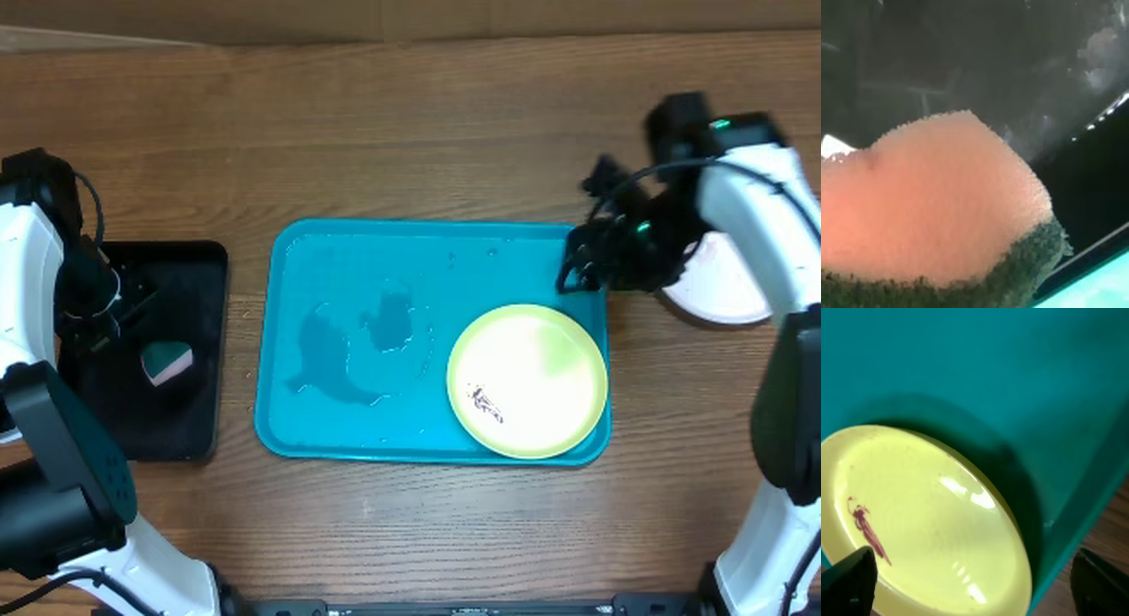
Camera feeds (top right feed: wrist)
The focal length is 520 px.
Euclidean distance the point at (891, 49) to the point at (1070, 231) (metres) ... 0.082
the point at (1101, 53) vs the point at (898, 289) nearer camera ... point at (898, 289)
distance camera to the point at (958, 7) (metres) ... 0.155
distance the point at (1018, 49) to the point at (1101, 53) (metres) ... 0.026
